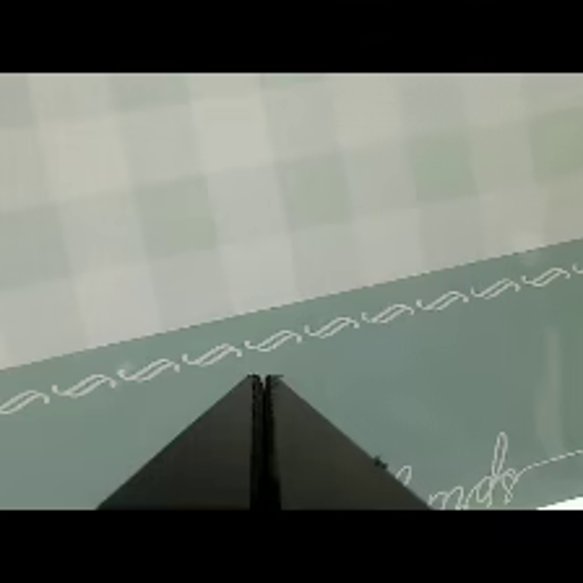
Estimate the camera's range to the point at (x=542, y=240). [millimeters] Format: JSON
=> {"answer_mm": 387}
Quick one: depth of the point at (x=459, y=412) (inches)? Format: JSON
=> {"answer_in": 15.0}
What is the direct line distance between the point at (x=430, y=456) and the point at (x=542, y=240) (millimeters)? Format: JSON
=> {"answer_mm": 150}
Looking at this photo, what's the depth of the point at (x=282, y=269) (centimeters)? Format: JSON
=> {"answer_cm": 35.4}
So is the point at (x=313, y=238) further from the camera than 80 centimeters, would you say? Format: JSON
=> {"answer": false}
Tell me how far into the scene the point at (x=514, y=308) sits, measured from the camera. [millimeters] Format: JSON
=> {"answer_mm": 386}
